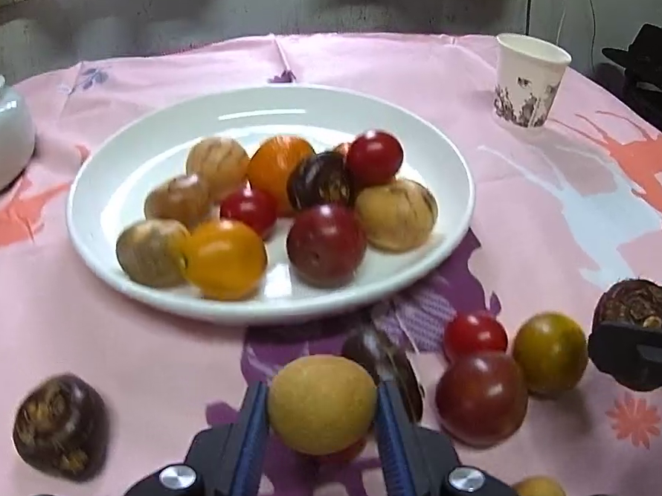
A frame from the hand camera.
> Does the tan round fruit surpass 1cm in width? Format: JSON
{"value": true}
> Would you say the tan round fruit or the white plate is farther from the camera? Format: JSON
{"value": "white plate"}
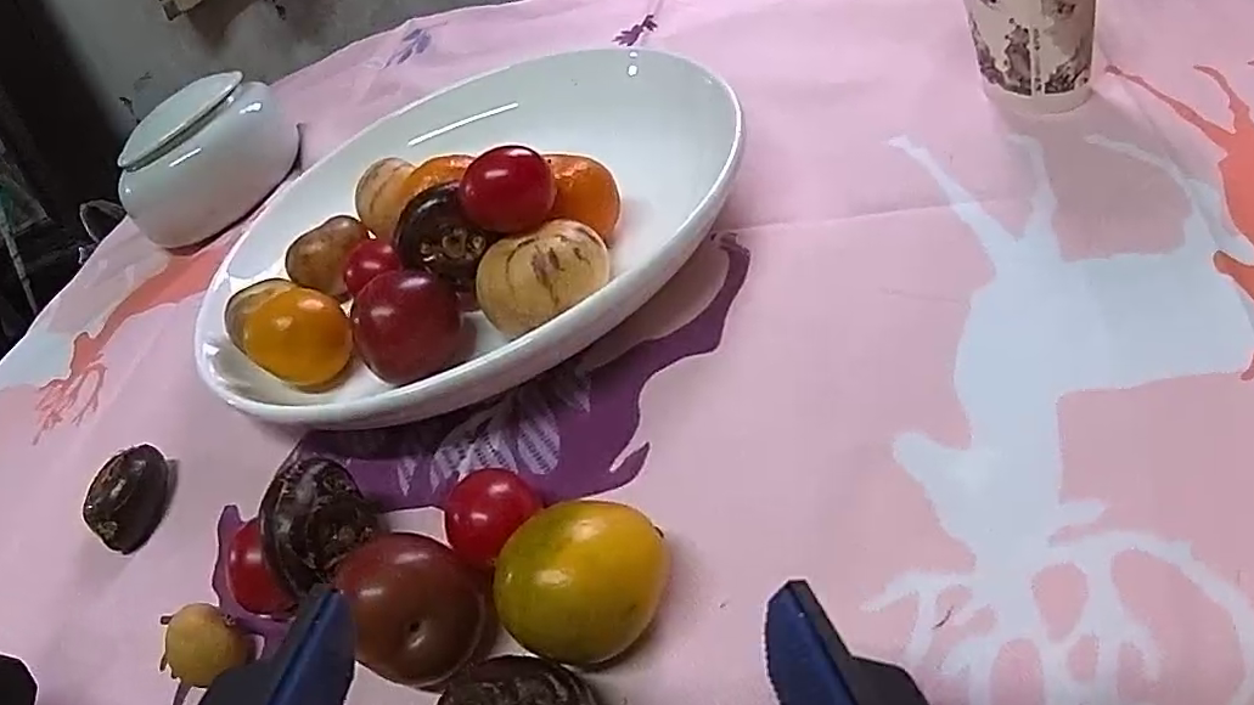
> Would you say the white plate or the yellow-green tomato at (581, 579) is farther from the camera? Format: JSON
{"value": "white plate"}
